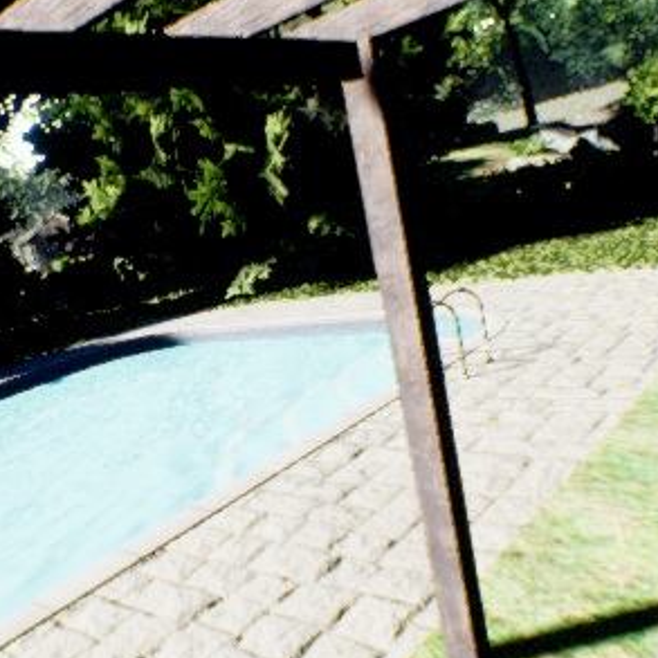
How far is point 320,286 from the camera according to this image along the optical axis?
20688 millimetres

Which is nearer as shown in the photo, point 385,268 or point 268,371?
point 385,268

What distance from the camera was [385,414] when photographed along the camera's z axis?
26.6ft

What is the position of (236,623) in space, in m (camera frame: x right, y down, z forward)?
(-0.58, 1.82, 4.37)

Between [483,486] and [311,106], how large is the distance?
15310 millimetres

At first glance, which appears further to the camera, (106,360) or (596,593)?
(106,360)

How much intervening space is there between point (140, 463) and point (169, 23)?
13.1 meters

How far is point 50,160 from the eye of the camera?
829 inches

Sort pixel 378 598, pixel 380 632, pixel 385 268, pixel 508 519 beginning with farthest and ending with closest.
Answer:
pixel 508 519
pixel 378 598
pixel 380 632
pixel 385 268

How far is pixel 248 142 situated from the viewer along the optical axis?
1934 centimetres

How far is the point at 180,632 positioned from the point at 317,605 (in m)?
0.87

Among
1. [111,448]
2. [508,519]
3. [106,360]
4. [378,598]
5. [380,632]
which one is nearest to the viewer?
[380,632]

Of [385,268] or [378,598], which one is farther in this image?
[378,598]

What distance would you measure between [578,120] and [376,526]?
75145 mm

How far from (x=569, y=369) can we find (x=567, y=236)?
11984 millimetres

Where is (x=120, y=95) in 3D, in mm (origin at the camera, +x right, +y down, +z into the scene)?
(-6966, -7732, 23077)

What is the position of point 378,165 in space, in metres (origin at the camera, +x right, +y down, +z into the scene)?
(0.19, -0.72, 3.32)

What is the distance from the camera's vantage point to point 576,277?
14442mm

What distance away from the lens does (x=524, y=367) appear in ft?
29.7

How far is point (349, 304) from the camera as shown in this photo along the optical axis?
54.1 feet

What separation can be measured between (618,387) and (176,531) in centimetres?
460

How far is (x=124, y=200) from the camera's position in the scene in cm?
2061

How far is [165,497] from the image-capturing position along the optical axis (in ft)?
41.2
